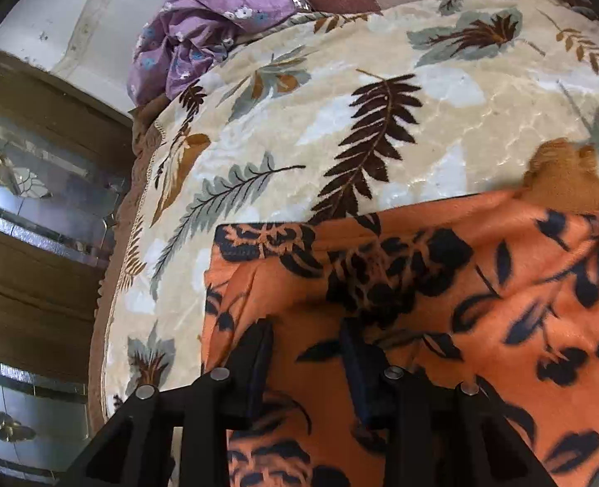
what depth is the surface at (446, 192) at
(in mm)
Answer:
121 mm.
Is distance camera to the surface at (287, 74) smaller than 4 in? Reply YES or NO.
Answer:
NO.
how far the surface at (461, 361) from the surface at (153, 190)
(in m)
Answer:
0.467 m.
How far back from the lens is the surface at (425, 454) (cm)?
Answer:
4.0 cm.
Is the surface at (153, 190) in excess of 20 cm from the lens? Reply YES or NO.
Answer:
YES.
